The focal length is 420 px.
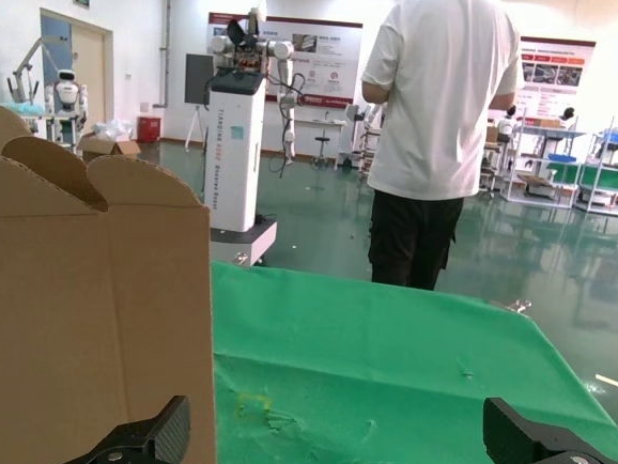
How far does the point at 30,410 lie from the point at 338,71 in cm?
659.5

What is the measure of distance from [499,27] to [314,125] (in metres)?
5.422

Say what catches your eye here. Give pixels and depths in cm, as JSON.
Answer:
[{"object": "person", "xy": [436, 135], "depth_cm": 125.0}]

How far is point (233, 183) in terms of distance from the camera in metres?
2.380

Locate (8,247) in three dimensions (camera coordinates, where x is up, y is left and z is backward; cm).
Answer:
(-0.7, 13.5, -18.5)

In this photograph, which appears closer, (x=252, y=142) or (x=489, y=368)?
(x=489, y=368)

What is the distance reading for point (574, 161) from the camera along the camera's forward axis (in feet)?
17.036

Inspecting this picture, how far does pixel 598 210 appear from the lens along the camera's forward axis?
5.289m

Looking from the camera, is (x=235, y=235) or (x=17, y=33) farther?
(x=17, y=33)

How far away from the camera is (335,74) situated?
6.295 m

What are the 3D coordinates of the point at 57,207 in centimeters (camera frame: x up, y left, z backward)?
(1.1, 11.2, -18.5)

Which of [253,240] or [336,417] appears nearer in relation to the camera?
[336,417]

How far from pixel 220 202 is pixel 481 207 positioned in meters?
3.574

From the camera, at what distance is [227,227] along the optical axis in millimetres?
2485

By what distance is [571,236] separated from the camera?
4.233 metres

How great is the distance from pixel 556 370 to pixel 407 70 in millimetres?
933

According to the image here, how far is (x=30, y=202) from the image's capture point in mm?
182

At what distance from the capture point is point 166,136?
23.125 ft
